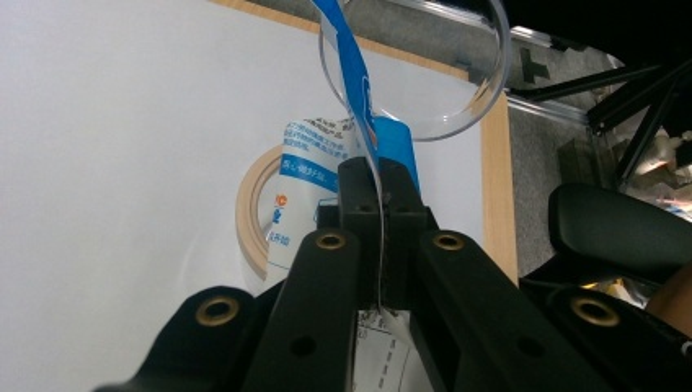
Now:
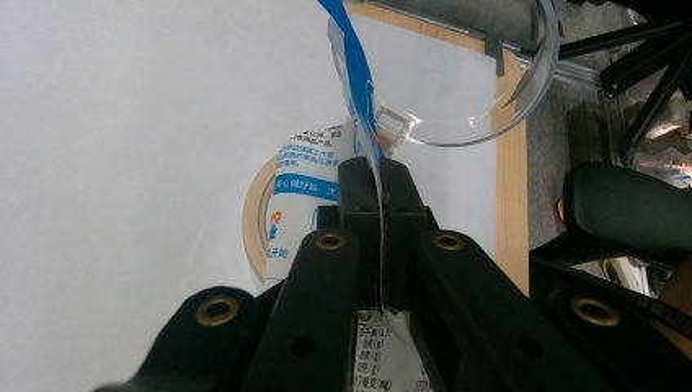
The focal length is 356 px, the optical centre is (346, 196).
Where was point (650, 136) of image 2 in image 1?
[639, 172]
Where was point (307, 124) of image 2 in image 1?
hidden
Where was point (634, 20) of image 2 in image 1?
[614, 65]
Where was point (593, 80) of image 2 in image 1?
[580, 119]
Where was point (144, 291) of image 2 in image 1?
[139, 291]
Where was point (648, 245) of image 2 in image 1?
[636, 261]
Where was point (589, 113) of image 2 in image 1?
[580, 150]
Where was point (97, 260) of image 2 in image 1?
[96, 260]
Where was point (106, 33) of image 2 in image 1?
[120, 57]
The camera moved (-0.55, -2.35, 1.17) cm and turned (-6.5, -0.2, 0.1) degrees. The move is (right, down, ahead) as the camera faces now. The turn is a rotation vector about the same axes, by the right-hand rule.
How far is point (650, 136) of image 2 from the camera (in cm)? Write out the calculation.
In image 1: (639, 172)
Lens distortion: small
With the camera's turn undone = (639, 172) rotated by (6.5, 0.2, -0.1) degrees = (645, 130)
Disparity in y = 130 - 136 = -6 px, too small to triangulate
Depth by eye: about 127.2 cm
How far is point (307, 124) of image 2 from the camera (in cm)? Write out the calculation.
In image 1: hidden, so can't triangulate
Depth by eye: about 27.3 cm
